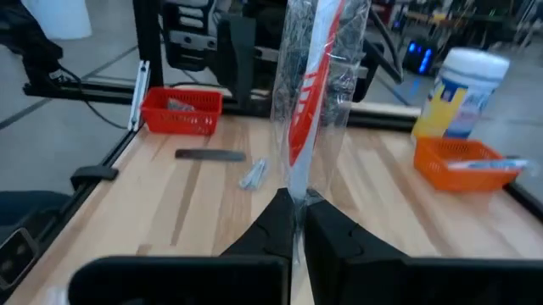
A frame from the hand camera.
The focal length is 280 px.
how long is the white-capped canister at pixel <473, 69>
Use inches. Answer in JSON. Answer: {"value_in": 7.2}
